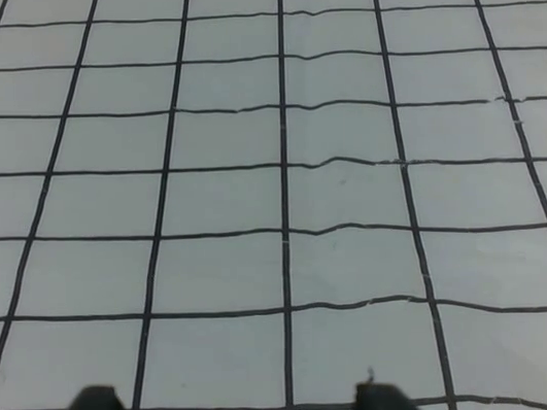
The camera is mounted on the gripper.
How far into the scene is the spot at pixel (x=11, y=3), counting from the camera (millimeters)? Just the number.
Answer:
485
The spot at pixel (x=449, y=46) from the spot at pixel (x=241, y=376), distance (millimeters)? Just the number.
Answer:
214
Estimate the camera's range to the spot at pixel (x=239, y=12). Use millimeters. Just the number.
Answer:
470
